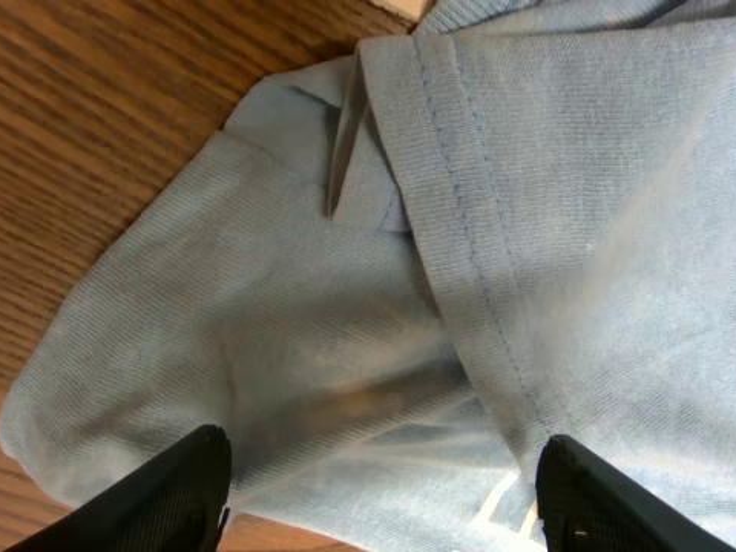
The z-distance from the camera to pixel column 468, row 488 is 14.0cm.
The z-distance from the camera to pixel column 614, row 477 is 7.1cm.
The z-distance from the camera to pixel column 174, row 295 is 11.1cm.
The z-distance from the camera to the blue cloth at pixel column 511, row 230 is 9.1cm.
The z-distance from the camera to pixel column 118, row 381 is 11.7cm.
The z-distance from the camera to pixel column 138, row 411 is 11.9cm.
